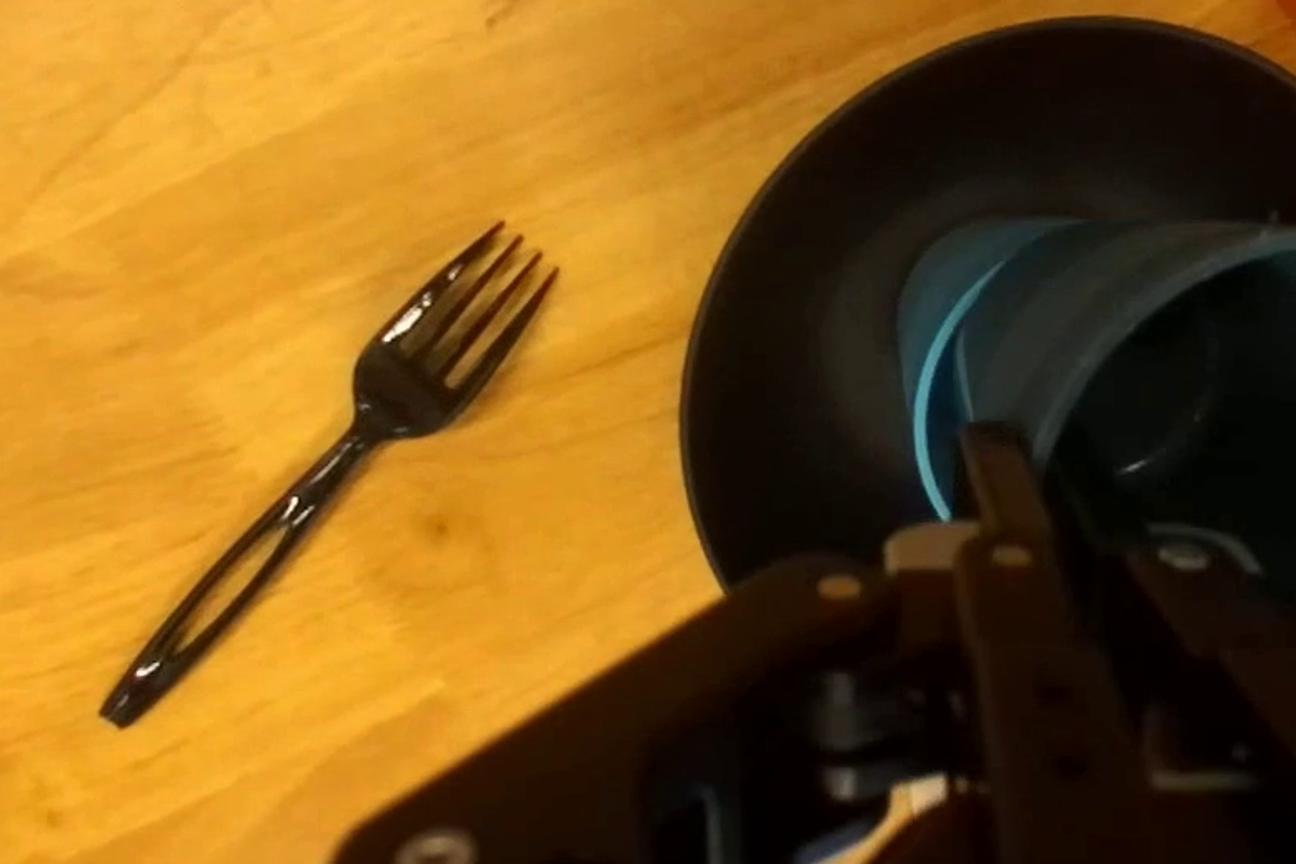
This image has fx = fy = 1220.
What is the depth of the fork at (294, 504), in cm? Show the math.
Actual size: about 17.7 cm
Endpoints: (102, 706), (536, 251)
Size in pixels = sqrt((536 - 102)^2 + (706 - 251)^2) = 629 px
Depth = focal length * actual size / size in pixels = 1220 * 17.7 / 629 = 34.3 cm
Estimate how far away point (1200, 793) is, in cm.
9.7
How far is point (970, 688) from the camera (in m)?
0.10
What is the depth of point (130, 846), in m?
0.36
